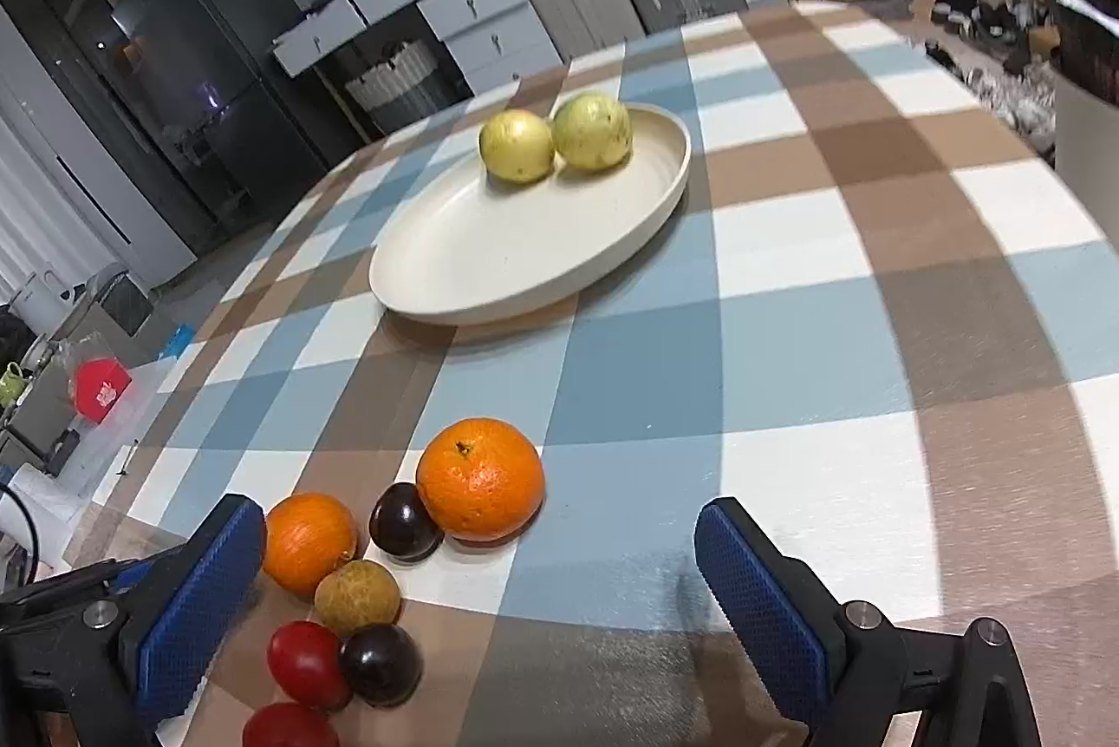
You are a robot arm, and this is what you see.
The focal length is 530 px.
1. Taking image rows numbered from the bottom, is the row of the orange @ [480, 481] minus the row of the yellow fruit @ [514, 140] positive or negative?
Negative
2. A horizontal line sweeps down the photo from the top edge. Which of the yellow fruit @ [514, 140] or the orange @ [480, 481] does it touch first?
The yellow fruit
